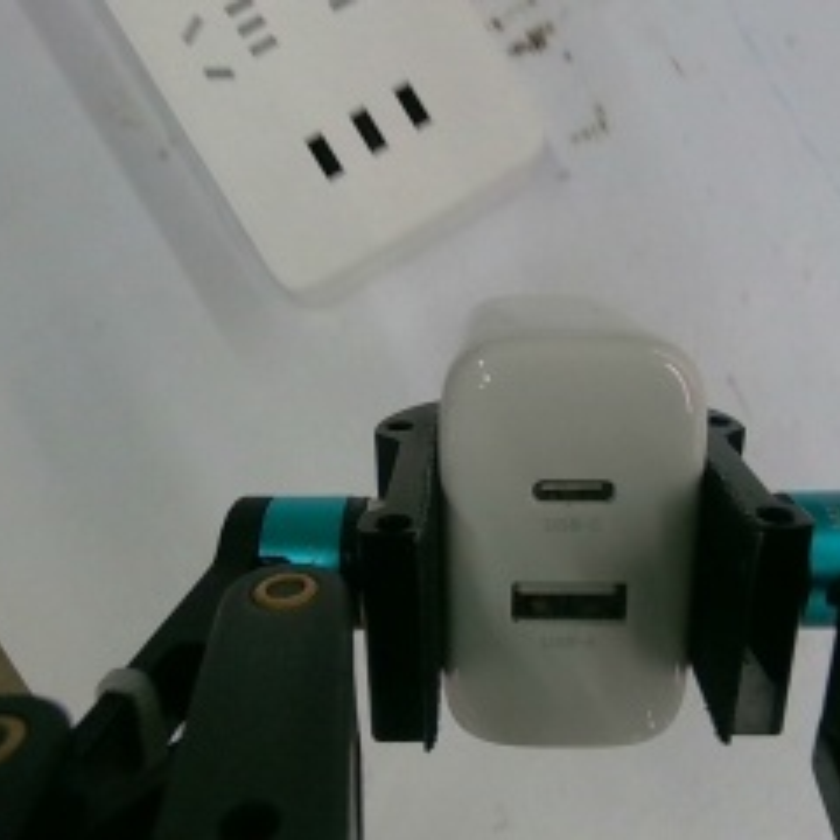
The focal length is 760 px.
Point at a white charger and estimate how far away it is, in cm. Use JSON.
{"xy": [572, 397], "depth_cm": 8.6}
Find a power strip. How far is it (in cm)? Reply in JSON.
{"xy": [351, 110], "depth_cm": 20.7}
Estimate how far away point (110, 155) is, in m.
0.231
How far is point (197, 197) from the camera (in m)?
0.233
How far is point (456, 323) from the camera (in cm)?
23.8
